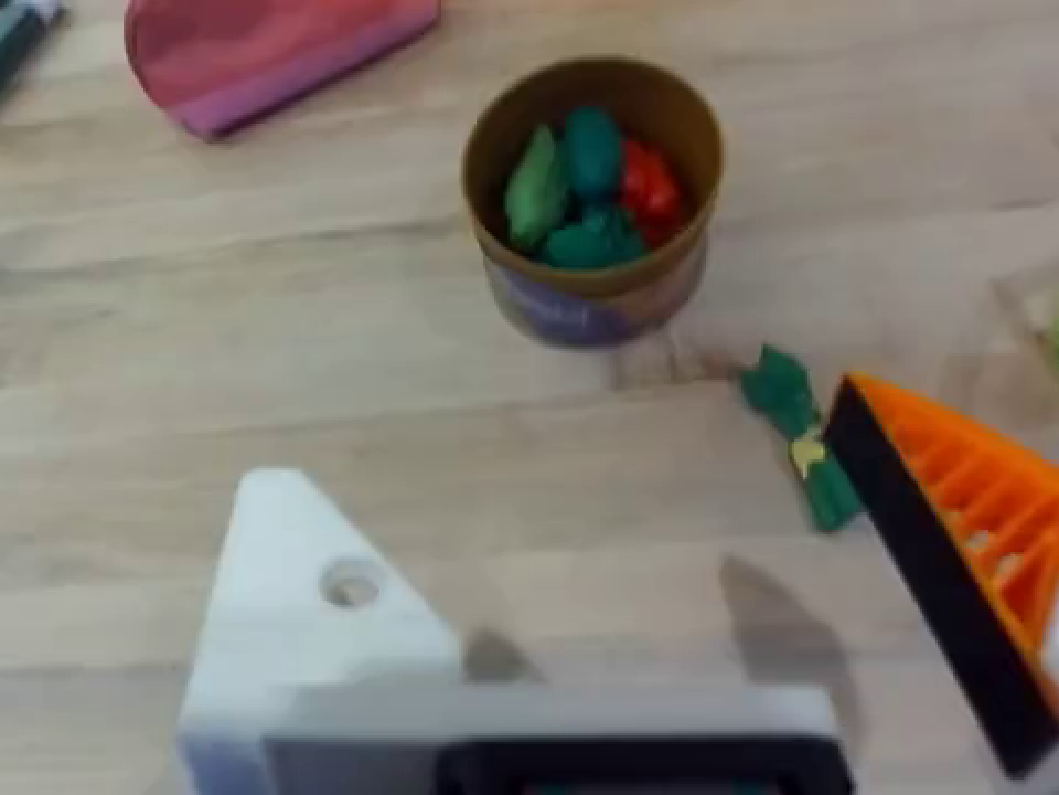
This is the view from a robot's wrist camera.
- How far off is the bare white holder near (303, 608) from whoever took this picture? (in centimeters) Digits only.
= 13.6
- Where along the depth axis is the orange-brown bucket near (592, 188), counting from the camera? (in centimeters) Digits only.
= 47.6
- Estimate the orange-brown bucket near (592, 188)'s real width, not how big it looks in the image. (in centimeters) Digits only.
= 14.2
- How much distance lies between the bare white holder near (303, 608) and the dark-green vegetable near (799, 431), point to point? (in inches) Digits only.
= 15.7
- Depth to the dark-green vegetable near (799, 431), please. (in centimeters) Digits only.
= 46.3
